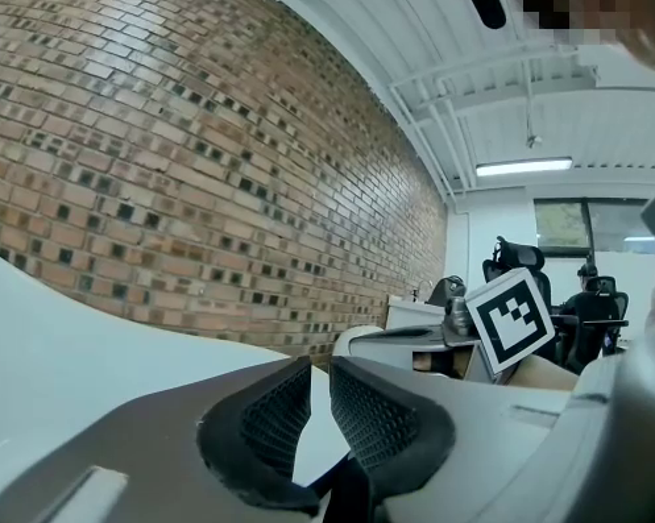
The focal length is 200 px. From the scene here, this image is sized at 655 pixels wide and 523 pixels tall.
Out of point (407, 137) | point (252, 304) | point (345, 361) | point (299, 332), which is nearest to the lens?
point (345, 361)

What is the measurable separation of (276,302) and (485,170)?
2.813 meters

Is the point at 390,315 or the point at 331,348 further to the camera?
the point at 390,315

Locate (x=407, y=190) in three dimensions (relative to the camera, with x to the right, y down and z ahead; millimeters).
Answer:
(819, -711, 1875)

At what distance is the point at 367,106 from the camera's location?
4.344ft

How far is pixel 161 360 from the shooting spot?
0.465 meters

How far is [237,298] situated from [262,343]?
0.243 meters

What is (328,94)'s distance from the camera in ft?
3.332

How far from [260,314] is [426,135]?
9.254 feet

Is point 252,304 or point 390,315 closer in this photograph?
point 252,304

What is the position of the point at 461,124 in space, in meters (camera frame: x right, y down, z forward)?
(1.667, -1.634, 1.877)

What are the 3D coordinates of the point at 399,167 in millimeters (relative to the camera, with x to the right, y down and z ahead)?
(703, -887, 1741)

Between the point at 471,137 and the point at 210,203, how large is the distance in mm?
3147

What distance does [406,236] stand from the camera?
72.59 inches

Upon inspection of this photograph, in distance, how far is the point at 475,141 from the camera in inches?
84.46

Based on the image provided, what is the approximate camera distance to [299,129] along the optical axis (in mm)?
881

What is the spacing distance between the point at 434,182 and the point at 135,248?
3.269m

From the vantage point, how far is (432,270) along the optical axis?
8.429ft

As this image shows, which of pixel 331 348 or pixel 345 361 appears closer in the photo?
pixel 345 361

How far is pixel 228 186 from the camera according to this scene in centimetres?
66.4

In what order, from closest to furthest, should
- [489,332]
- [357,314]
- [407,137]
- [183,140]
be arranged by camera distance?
[489,332], [183,140], [357,314], [407,137]

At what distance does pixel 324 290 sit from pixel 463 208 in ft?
11.146

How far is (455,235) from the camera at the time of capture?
3.157m
